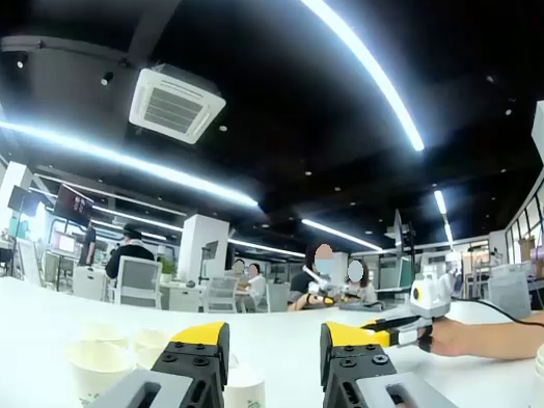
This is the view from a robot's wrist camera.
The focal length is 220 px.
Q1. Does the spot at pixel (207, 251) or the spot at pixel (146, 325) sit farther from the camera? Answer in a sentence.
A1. The spot at pixel (207, 251) is farther.

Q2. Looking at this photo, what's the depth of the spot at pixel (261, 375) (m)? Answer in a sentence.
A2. I'd estimate 0.15 meters.

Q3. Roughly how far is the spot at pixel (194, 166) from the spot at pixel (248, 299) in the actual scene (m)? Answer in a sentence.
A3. It comes to 2.27 meters.

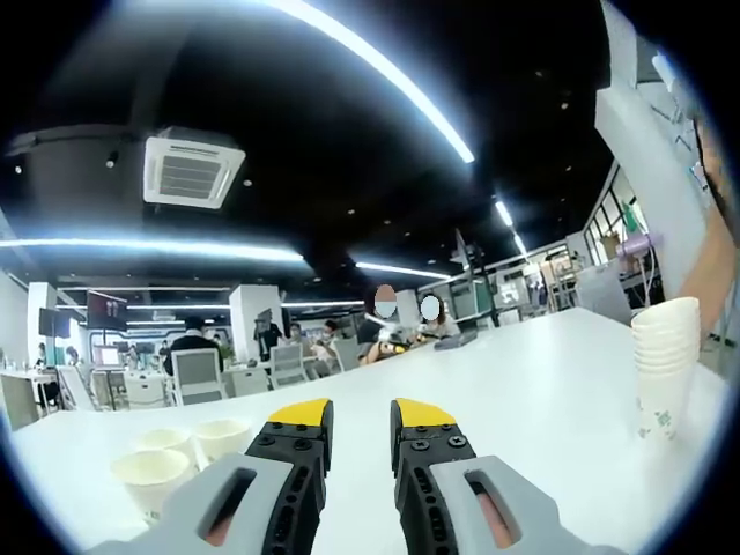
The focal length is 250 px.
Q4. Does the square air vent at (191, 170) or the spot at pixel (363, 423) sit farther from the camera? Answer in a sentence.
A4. The square air vent at (191, 170) is farther.

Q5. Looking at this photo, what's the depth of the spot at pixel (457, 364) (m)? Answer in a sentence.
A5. I'd estimate 0.76 meters.

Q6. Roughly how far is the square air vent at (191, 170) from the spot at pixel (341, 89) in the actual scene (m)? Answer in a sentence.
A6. It comes to 1.54 meters.

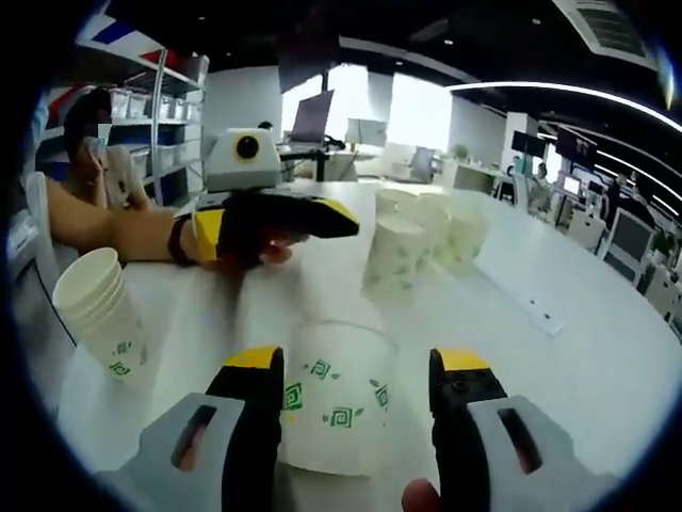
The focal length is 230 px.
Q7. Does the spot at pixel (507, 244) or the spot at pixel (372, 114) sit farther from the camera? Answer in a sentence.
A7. The spot at pixel (372, 114) is farther.

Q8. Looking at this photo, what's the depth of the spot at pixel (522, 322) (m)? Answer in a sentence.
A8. I'd estimate 0.21 meters.

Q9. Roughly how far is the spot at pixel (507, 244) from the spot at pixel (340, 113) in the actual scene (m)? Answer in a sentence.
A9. It comes to 4.53 meters.

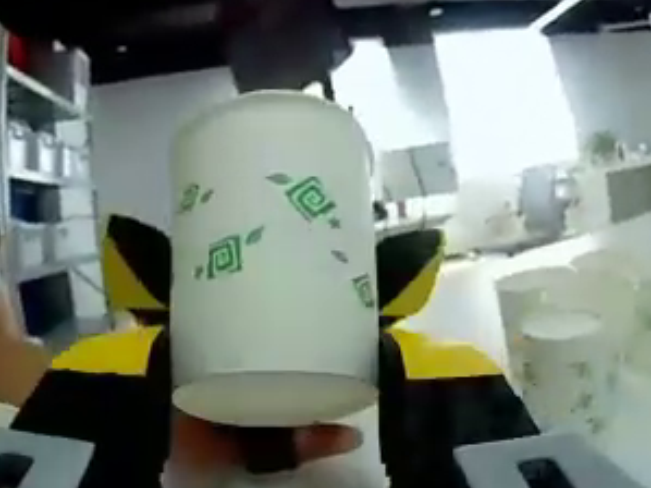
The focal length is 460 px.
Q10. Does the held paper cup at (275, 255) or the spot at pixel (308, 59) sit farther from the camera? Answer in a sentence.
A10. The spot at pixel (308, 59) is farther.

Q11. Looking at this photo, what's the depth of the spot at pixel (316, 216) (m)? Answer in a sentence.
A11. I'd estimate 0.12 meters.

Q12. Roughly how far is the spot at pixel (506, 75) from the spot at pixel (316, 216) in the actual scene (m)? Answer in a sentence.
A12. It comes to 5.64 meters.

